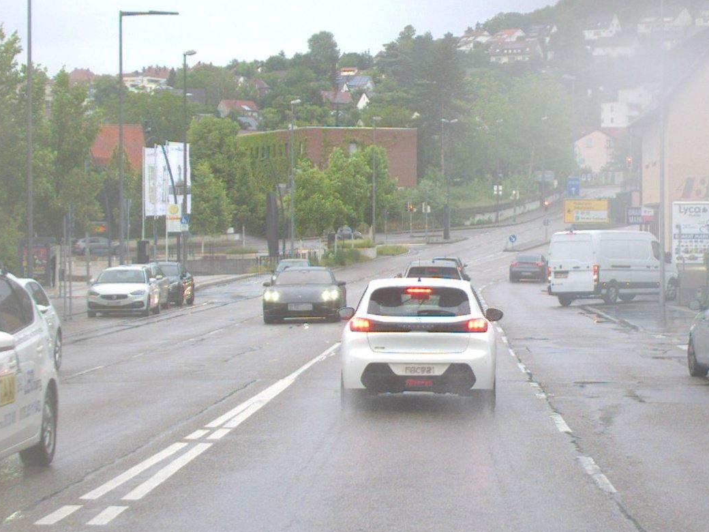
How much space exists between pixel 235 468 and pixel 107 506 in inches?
124

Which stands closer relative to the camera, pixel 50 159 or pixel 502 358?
pixel 502 358

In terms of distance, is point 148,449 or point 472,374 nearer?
point 148,449

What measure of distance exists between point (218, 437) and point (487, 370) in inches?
152

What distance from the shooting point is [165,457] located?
62.2 feet

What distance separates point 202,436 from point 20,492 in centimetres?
510

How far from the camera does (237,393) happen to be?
2873 centimetres

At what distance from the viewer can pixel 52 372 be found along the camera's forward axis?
1780 cm

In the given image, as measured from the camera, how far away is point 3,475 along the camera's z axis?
639 inches

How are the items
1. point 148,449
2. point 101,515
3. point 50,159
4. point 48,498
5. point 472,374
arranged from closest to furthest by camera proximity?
point 101,515, point 48,498, point 148,449, point 472,374, point 50,159

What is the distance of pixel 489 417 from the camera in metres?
24.3

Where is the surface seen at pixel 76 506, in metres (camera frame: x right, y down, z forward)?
(-1.81, 1.56, 15.25)

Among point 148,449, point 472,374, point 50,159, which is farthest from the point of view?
point 50,159

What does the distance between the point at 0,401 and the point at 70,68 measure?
199ft

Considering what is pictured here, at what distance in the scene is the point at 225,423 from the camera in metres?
23.5

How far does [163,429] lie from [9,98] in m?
54.7

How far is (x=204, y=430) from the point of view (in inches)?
884

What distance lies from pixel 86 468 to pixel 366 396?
5.08m

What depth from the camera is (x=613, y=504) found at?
1558 centimetres

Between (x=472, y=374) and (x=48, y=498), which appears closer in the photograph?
(x=48, y=498)

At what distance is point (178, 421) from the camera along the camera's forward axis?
77.6ft

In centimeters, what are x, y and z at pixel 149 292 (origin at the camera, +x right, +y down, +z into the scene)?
(-588, 77, 6724)

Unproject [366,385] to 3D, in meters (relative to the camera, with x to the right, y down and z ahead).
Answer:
(0.12, 1.24, 24.38)
